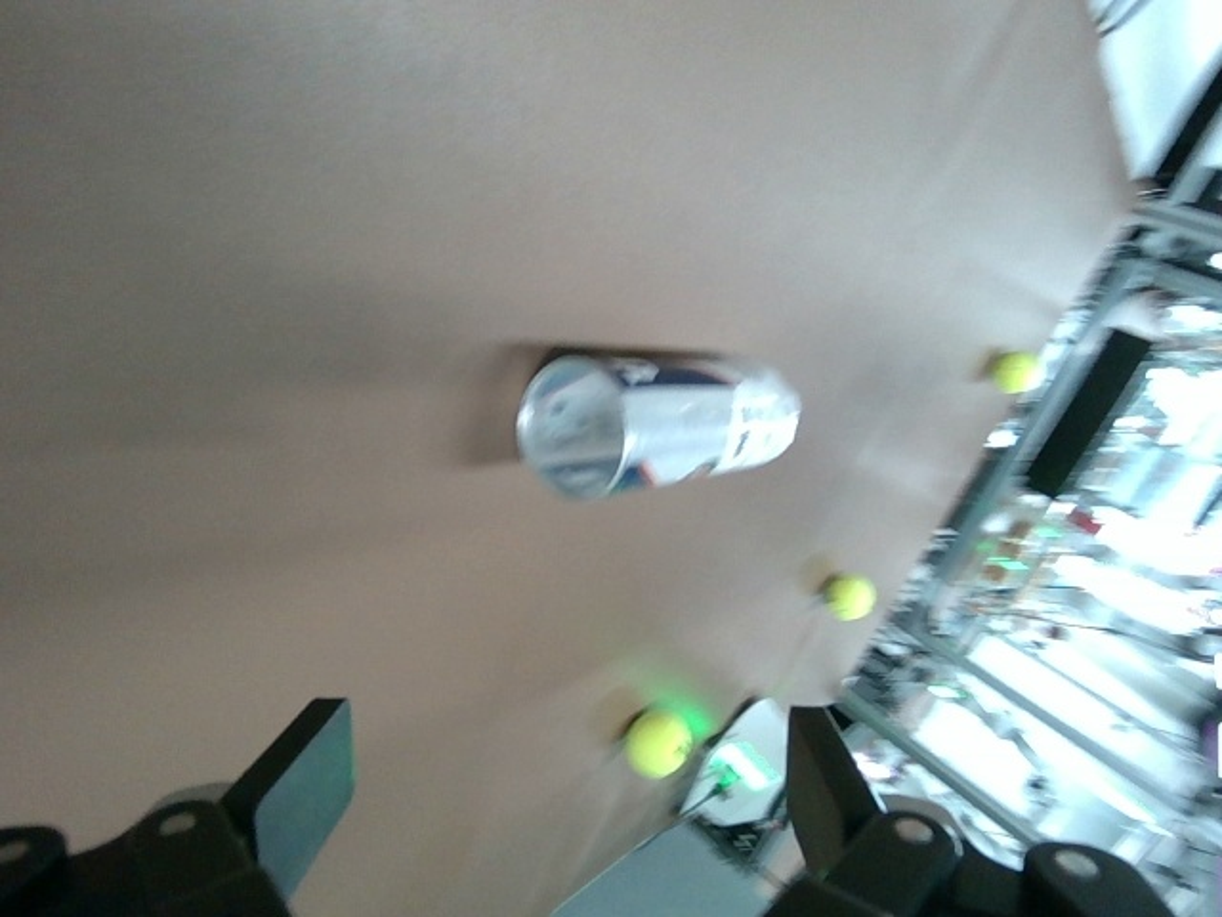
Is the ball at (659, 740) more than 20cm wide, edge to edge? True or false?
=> False.
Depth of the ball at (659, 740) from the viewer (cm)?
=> 77.9cm.
